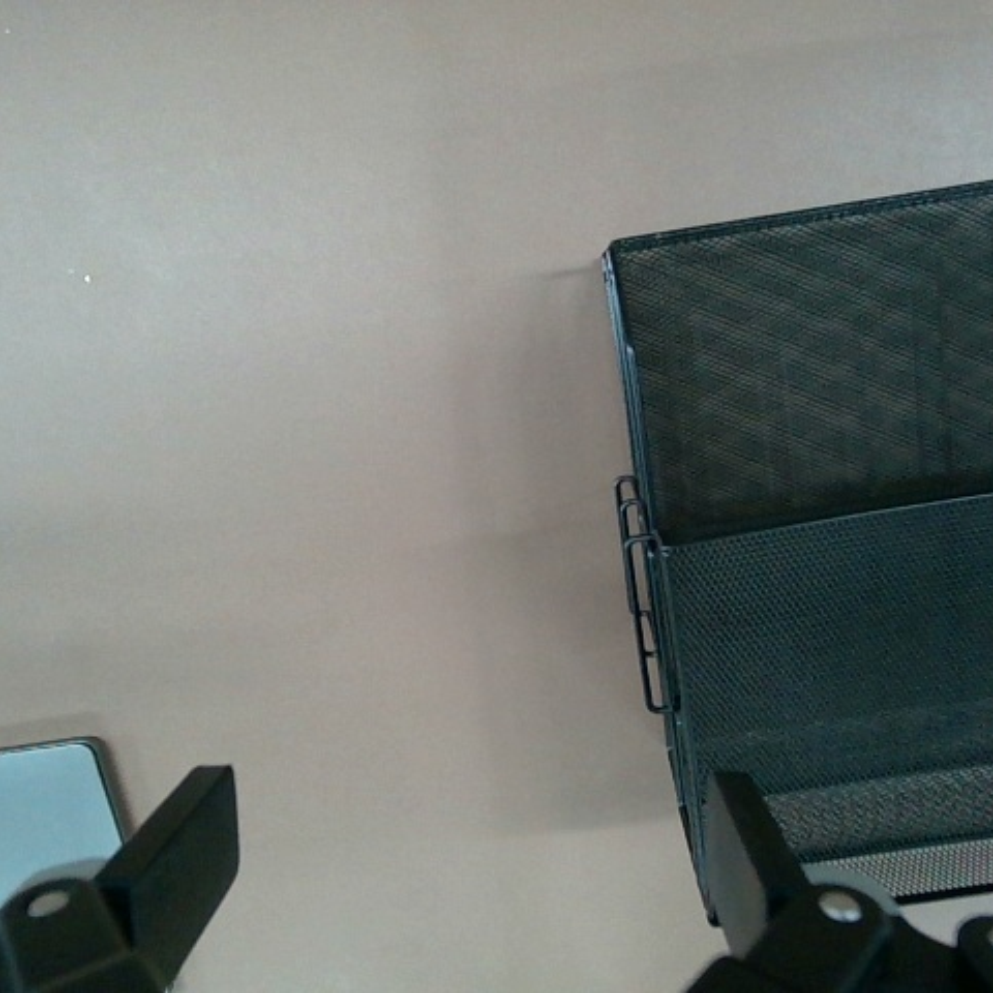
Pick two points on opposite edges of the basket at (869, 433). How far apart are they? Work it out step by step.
True span ≈ 37.7 cm
Opposite edges: (888, 198), (924, 899)
Apparent span = √((924 − 888)² + (899 − 198)²) = 702 px
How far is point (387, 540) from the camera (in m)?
0.508
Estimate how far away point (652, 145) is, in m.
0.455
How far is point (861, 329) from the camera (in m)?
0.474
